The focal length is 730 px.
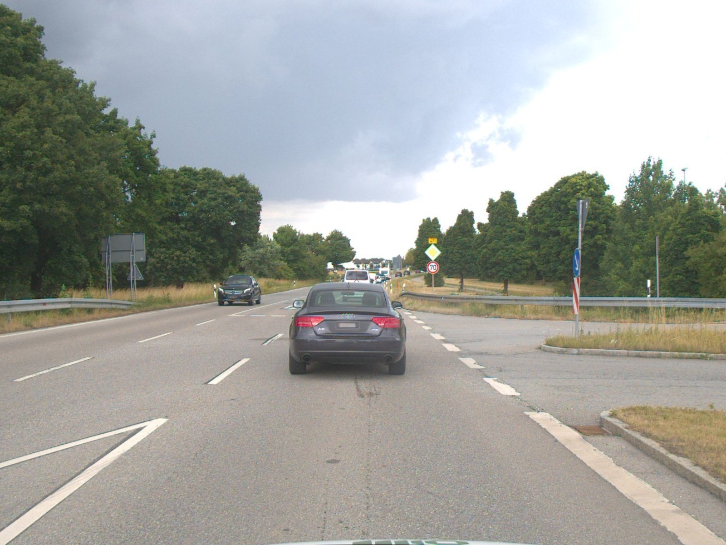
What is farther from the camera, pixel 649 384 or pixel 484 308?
pixel 484 308

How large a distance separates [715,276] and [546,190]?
1015 inches

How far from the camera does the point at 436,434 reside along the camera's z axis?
7091mm

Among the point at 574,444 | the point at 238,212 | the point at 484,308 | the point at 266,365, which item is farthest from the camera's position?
the point at 238,212

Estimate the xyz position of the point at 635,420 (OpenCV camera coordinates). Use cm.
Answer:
(269, 139, 720)

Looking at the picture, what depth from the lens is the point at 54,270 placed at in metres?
42.7

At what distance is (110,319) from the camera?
25.3 metres

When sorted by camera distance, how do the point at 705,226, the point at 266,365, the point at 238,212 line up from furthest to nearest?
the point at 238,212
the point at 705,226
the point at 266,365

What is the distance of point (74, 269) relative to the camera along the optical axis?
36.0 metres

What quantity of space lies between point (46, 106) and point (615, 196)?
133 ft

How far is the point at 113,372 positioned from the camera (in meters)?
11.5

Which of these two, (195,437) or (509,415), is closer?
(195,437)

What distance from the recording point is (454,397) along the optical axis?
9316 mm

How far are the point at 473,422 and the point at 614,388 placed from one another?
342 centimetres

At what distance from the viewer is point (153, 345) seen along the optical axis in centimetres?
1593

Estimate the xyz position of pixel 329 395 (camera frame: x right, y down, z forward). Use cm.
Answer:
(-43, 151, 946)

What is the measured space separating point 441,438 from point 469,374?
4.72m

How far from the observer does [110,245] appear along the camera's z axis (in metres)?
35.6

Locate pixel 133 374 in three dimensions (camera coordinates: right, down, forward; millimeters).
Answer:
(-3569, 1502, 11426)

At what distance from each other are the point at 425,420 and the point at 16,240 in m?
23.1

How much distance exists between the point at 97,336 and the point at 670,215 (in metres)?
36.2

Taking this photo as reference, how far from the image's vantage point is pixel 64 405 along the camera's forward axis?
8.64 m

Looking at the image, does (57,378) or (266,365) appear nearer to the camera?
(57,378)
